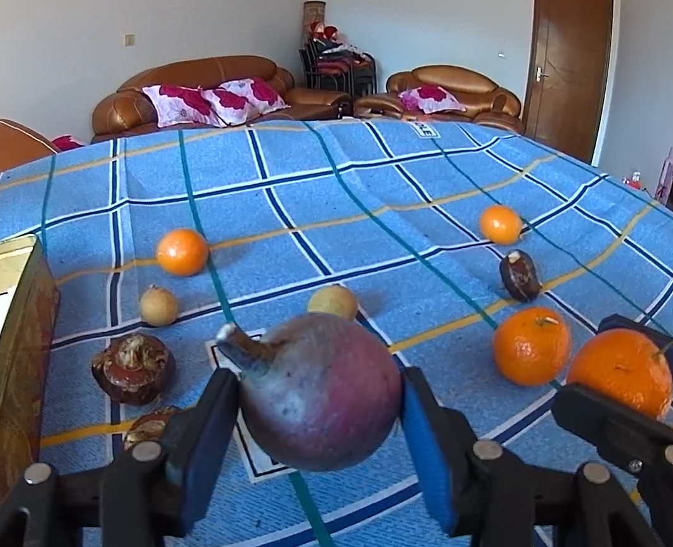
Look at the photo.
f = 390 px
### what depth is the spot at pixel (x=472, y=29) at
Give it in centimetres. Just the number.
325.4

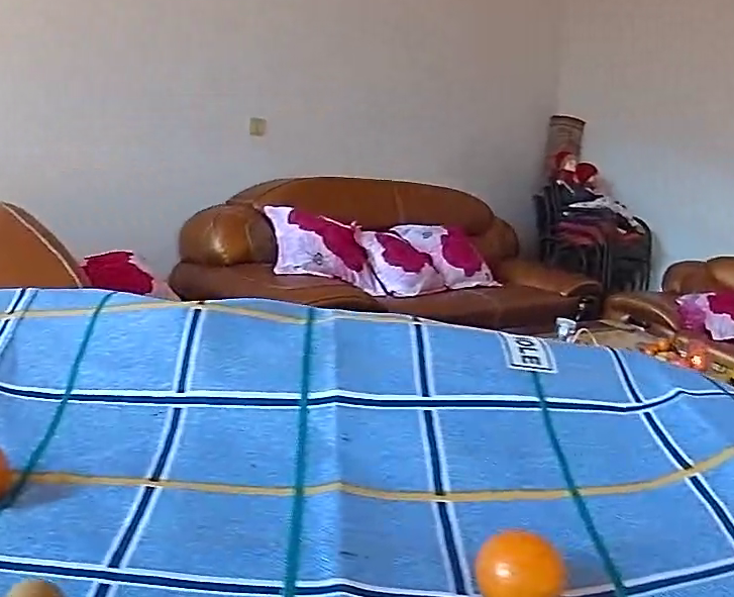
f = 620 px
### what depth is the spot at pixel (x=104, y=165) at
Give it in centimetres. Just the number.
249.2

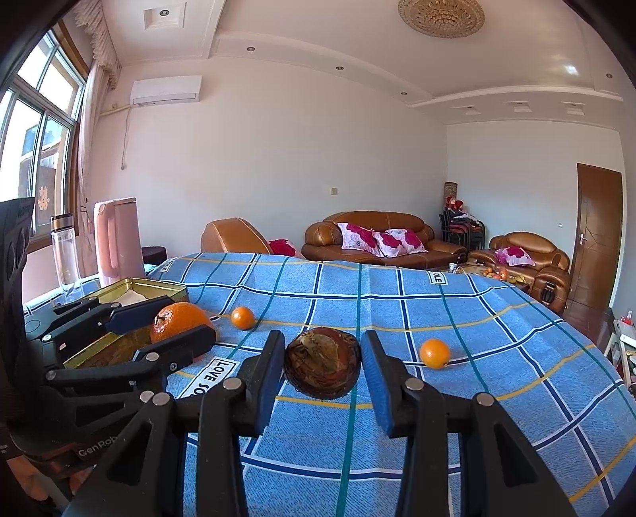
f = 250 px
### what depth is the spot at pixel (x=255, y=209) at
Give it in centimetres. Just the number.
256.6

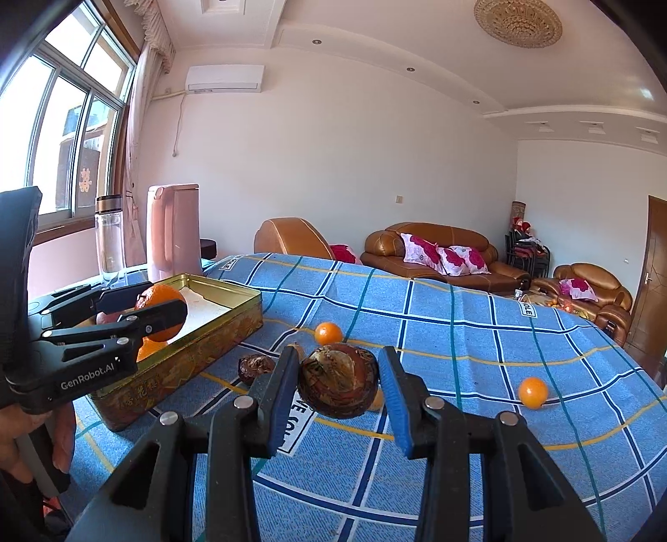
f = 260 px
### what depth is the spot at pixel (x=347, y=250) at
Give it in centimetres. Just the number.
219.0

